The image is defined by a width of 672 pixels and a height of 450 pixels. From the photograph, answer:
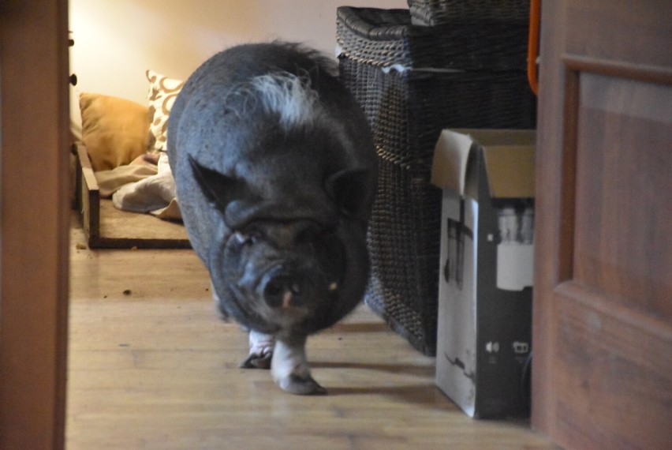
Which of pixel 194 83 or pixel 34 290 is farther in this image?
pixel 194 83

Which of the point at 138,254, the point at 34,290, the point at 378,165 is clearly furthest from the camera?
the point at 138,254

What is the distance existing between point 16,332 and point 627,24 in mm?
1081

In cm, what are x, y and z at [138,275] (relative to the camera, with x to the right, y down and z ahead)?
(-67, 17, 542)

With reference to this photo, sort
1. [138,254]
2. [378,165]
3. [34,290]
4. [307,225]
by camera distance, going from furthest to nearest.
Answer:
1. [138,254]
2. [378,165]
3. [307,225]
4. [34,290]

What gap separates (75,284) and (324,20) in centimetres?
276

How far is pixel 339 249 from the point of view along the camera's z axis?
11.3ft

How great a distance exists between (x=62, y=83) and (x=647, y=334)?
3.33ft

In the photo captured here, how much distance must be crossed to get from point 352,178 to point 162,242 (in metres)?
2.80

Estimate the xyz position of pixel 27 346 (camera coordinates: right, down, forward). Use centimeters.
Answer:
(-43, 17, 221)

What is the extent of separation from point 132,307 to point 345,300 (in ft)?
4.60

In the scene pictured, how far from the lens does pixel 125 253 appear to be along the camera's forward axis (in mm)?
5929

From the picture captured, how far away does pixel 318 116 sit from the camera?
12.0 feet

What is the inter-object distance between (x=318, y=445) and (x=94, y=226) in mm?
2950

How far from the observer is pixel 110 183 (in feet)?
23.0

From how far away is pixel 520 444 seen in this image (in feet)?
10.5

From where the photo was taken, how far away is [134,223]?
20.9 ft

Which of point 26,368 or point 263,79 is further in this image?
point 263,79

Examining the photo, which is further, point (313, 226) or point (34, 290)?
point (313, 226)

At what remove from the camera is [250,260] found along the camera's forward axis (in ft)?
11.0

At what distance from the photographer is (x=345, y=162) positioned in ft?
11.9

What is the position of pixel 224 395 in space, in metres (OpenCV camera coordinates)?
(-0.25, 0.39, 3.63)

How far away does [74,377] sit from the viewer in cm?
378
